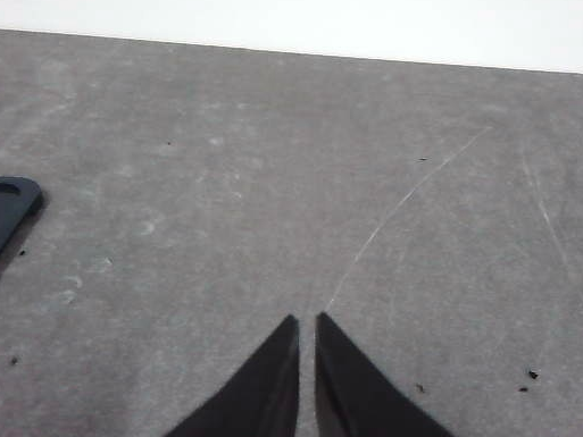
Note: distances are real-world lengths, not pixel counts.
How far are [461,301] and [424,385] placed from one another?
7.3 centimetres

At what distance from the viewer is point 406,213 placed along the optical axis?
1.268 feet

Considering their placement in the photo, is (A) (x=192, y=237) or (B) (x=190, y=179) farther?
(B) (x=190, y=179)

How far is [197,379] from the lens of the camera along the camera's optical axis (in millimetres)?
251

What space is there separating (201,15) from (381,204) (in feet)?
1.380

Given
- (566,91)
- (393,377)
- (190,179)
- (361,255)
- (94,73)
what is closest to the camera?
(393,377)

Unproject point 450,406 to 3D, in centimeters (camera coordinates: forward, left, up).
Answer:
(24.9, -7.7, -9.1)

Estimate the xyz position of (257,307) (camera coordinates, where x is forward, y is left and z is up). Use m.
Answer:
(0.295, 0.019, -0.051)

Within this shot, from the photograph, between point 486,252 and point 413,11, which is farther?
point 413,11

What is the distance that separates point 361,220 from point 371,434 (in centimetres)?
30.5

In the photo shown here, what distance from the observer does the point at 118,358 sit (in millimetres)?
259

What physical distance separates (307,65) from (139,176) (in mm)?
340

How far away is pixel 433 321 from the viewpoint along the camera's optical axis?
0.295m

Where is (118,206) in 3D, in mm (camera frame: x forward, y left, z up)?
(366, 122, 9)

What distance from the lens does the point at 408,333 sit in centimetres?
28.6

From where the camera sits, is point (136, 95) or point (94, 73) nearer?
point (136, 95)

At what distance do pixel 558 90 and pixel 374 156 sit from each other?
35.3 centimetres

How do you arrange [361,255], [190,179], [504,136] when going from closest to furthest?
1. [361,255]
2. [190,179]
3. [504,136]

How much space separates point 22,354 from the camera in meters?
0.256

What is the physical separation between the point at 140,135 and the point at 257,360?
39.4 cm

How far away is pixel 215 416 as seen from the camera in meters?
0.080

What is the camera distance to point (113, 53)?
633mm

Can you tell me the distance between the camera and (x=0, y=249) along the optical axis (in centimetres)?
31.1
